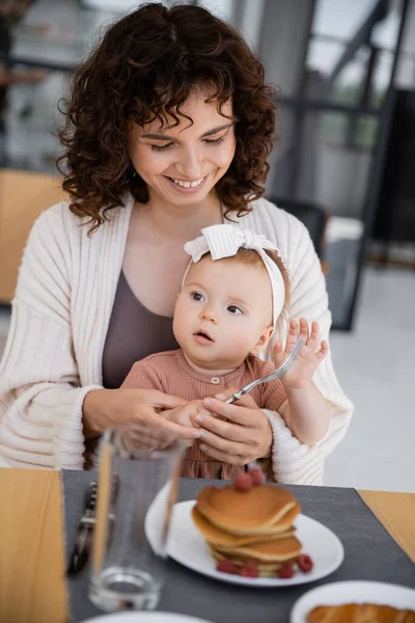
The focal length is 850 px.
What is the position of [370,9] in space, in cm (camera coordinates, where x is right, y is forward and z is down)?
(100, 525, -185)

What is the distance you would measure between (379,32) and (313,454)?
438 centimetres

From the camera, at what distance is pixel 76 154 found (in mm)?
1763

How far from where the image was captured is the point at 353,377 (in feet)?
15.1

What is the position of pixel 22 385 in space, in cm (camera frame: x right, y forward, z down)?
(-36, 167, 15)

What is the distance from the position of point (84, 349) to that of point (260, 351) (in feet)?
1.14

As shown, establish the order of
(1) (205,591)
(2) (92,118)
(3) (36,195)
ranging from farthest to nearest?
1. (3) (36,195)
2. (2) (92,118)
3. (1) (205,591)

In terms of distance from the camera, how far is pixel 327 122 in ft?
17.8

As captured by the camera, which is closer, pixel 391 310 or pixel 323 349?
pixel 323 349

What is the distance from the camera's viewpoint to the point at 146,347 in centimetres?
172

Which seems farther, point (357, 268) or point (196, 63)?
point (357, 268)

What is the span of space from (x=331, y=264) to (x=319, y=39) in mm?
1415

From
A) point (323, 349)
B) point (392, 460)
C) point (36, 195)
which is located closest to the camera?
point (323, 349)

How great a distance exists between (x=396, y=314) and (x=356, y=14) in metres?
2.42

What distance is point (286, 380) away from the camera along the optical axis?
1372 mm

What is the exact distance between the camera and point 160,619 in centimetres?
77

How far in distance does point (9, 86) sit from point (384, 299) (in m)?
3.74

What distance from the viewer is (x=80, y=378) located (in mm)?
1724

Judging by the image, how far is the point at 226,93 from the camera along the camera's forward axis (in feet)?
5.26

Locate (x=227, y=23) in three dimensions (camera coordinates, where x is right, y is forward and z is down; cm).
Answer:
(4, 171, -58)

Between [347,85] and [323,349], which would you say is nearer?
[323,349]

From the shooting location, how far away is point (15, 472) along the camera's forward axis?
113cm

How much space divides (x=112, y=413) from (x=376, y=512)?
510mm
